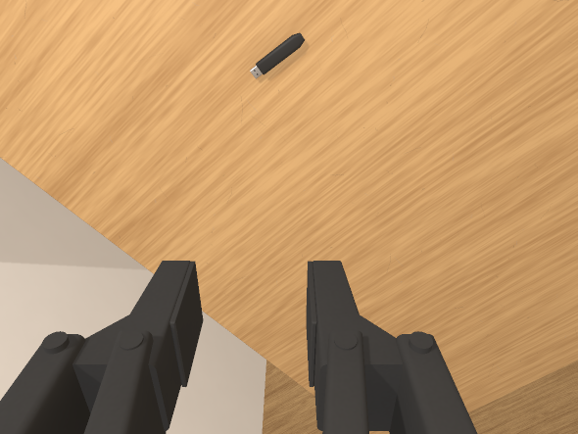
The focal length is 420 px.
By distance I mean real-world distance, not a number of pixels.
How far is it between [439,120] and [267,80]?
149mm

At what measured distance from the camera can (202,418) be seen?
28.53 inches

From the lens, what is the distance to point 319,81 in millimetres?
340

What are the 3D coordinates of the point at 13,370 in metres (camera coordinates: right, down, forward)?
(-0.350, 0.195, 0.537)

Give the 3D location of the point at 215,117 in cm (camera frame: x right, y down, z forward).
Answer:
(-6.3, -8.5, 35.4)

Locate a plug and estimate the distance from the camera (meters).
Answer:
[277, 55], 0.324 meters

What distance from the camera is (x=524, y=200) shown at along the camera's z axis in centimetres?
39.3

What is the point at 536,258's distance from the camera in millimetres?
427

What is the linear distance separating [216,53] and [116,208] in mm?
176

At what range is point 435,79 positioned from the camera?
0.338 m

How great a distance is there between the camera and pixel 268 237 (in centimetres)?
41.5

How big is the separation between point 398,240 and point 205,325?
576mm

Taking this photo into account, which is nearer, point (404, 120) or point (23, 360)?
point (404, 120)

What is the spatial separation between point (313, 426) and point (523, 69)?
164.1cm

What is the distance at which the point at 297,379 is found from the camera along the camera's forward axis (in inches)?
20.42

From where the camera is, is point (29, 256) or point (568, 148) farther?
point (29, 256)

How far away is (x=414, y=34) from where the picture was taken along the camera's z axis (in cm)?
32.2

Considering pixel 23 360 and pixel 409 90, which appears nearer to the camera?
pixel 409 90
